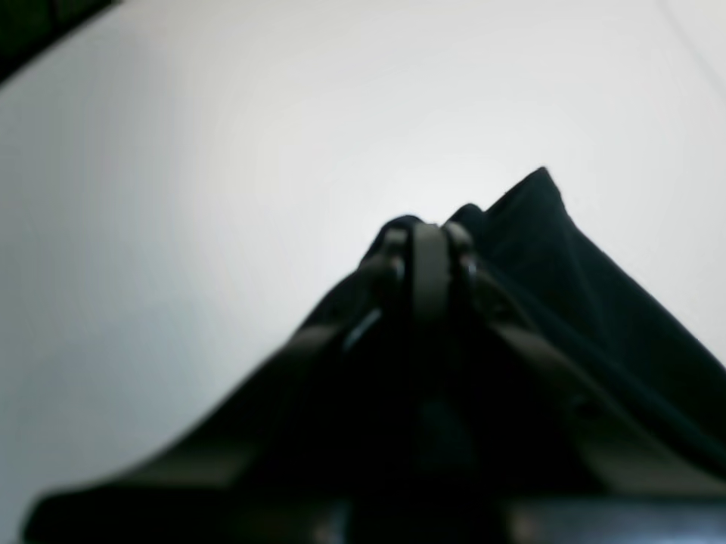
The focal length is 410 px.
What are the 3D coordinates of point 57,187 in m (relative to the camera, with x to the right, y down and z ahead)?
(-0.123, -0.035, 0.185)

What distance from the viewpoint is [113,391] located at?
6.10 inches

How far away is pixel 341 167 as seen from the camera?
210mm

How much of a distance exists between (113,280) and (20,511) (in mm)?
78

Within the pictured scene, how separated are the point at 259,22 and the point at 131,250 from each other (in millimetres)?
153

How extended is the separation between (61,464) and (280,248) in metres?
0.104

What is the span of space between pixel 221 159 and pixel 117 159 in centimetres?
4.2

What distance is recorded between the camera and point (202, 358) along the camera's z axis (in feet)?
0.534

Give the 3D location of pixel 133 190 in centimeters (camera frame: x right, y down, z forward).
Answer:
(-9.6, -3.5, 18.9)

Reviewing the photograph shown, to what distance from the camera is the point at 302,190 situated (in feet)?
0.659

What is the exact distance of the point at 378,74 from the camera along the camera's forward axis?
0.241 m

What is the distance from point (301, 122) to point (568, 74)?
0.193m

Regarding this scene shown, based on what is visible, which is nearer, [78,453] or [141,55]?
[78,453]

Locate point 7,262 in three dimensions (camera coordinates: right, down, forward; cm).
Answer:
(-13.1, -0.3, 17.0)

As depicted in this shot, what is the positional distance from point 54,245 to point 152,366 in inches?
2.50

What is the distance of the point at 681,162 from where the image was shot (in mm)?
252

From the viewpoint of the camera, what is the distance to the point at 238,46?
23.4 cm

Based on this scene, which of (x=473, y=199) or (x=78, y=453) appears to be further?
(x=473, y=199)

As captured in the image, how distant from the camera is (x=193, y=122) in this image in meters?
0.208

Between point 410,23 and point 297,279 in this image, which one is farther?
point 410,23

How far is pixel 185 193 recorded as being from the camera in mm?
191
